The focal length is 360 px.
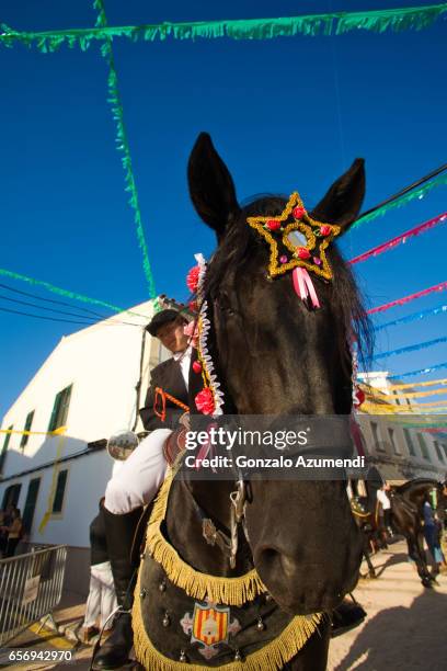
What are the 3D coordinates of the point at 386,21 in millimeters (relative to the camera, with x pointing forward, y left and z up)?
(2900, -1328, 2562)

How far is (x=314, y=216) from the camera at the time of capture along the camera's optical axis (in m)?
1.82

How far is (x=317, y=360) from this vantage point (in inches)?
45.4

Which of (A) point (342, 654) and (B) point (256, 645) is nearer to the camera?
(B) point (256, 645)

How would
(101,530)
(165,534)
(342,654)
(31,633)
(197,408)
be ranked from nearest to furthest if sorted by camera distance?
(197,408) → (165,534) → (101,530) → (342,654) → (31,633)

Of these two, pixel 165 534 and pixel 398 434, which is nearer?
pixel 165 534

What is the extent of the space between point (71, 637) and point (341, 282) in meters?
8.64

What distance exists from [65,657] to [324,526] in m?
6.25

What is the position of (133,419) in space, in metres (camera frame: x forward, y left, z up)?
(11.59, 2.95, -2.74)

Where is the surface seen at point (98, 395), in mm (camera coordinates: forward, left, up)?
(13547, 4783, -2277)

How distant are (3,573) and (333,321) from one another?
22.5 feet

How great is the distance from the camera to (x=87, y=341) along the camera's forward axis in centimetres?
1639

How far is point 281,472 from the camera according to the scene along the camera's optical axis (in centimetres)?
105

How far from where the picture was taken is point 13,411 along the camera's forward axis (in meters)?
23.9

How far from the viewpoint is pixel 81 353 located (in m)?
16.2

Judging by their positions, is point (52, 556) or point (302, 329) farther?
point (52, 556)

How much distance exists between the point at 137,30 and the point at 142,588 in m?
4.36

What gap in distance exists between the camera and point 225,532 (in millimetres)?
1656

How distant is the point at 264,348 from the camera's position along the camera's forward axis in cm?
123

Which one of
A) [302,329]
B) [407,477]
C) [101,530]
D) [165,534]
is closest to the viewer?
[302,329]

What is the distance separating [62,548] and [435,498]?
1066cm

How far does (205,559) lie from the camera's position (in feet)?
5.68

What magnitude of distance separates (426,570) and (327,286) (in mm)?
11201
